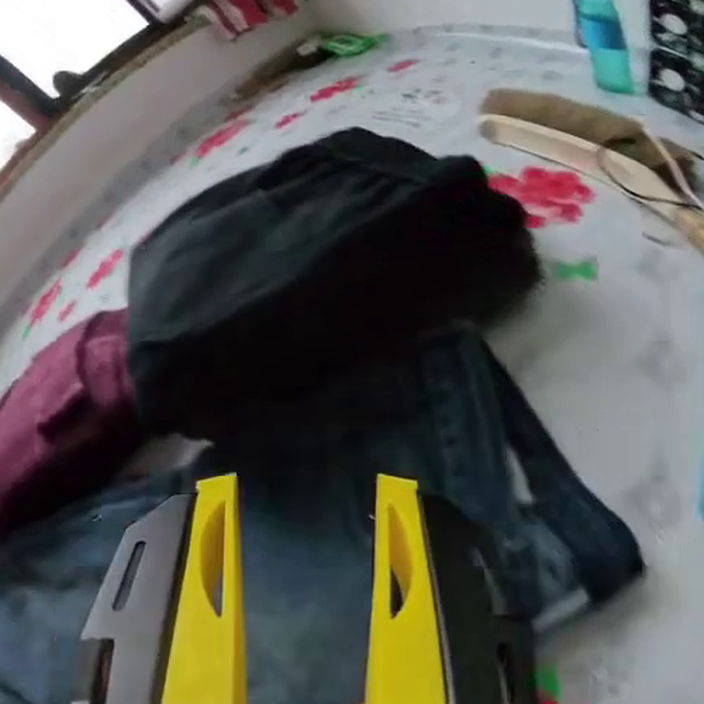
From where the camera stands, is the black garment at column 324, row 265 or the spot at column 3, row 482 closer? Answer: black garment at column 324, row 265
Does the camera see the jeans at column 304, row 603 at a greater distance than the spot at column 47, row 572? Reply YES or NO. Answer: NO
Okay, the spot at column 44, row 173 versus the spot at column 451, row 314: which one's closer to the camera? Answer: spot at column 451, row 314
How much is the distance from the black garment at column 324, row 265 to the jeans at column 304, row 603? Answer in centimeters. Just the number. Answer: 27.1
